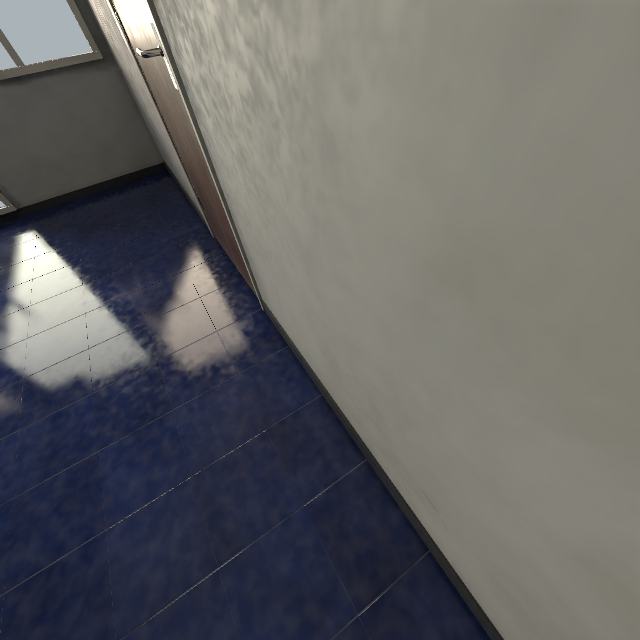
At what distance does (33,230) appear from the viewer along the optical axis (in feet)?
7.872

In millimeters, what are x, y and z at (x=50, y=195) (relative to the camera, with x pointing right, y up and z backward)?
(-2376, 1098, -2592)

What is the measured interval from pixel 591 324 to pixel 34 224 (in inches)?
138.82

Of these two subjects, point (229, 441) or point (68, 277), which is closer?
point (229, 441)

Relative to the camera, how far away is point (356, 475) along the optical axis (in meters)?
1.012

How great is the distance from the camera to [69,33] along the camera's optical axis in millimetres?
2101

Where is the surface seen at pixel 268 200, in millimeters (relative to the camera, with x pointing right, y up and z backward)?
(-116, 268, -659)

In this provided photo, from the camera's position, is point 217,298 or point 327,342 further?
point 217,298

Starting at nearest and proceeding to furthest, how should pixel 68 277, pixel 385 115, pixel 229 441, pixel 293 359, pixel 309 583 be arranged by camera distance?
pixel 385 115 → pixel 309 583 → pixel 229 441 → pixel 293 359 → pixel 68 277

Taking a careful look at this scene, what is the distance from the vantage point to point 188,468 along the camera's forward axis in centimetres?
108.4

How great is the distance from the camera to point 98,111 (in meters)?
2.426

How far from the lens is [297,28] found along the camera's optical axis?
30.8cm

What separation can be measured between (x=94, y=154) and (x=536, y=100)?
346.2cm

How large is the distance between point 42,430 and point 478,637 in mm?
1687

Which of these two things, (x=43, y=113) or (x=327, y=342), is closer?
(x=327, y=342)

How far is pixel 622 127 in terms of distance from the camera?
0.141 m

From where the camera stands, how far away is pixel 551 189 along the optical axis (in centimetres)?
17.9

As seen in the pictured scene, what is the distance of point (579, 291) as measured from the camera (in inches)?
7.56

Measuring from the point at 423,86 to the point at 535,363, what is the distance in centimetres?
23.7

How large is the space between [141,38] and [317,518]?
1753mm

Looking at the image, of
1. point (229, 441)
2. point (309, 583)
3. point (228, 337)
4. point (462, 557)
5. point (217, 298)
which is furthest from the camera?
point (217, 298)

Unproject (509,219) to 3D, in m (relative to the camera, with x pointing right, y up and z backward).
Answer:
(0.135, 0.072, -0.210)

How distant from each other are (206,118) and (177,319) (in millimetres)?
1064
